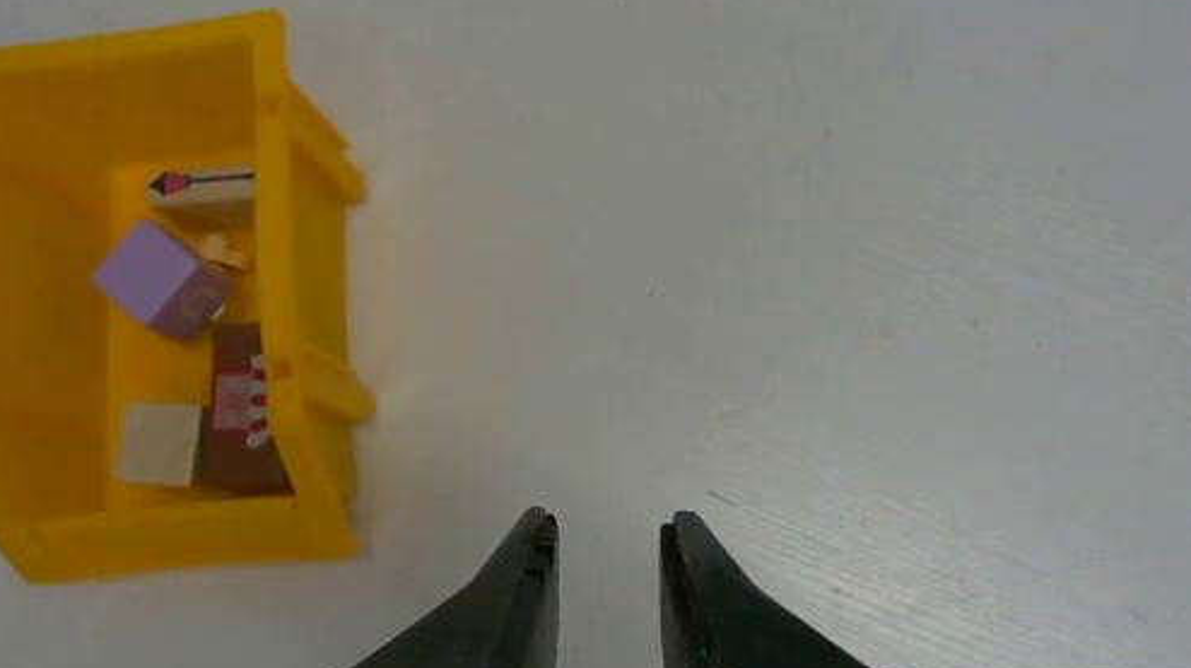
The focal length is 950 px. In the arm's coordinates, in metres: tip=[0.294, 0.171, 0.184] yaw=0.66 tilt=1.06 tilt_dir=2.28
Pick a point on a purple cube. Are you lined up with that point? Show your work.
Purple cube: at (155, 276)
Going straight down, the gripper lands at: (665, 563)
Error right in the picture ≈ -0.175 m
Error up in the picture ≈ 0.101 m
Picture right, in the arm's axes = (cos(yaw), sin(yaw)) = (cos(0.66), sin(0.66)) = (0.790, 0.613)
Picture up, in the arm's axes = (-sin(yaw), cos(yaw)) = (-0.613, 0.790)
Move = error right × picture right + error up × picture up = -0.175 × (0.790, 0.613) + 0.101 × (-0.613, 0.790) = (-0.200, -0.027) m
Target = tip + move = (0.294, 0.171) + (-0.200, -0.027) = (0.094, 0.144) m
Length of the move = √((-0.200)² + (-0.027)²) = 0.202 m
Lined up (within 0.02 m)? 0.202 ≥ 0.02, so no
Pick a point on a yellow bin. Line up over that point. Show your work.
Yellow bin: at (59, 131)
Going straight down, the gripper lands at: (665, 563)
Error right in the picture ≈ -0.224 m
Error up in the picture ≈ 0.164 m
Picture right, in the arm's axes = (cos(yaw), sin(yaw)) = (cos(0.66), sin(0.66)) = (0.790, 0.613)
Picture up, in the arm's axes = (-sin(yaw), cos(yaw)) = (-0.613, 0.790)
Move = error right × picture right + error up × picture up = -0.224 × (0.790, 0.613) + 0.164 × (-0.613, 0.790) = (-0.277, -0.008) m
Target = tip + move = (0.294, 0.171) + (-0.277, -0.008) = (0.017, 0.163) m
Length of the move = √((-0.277)² + (-0.008)²) = 0.277 m
Lined up already (within 0.02 m)? 0.277 ≥ 0.02, so no
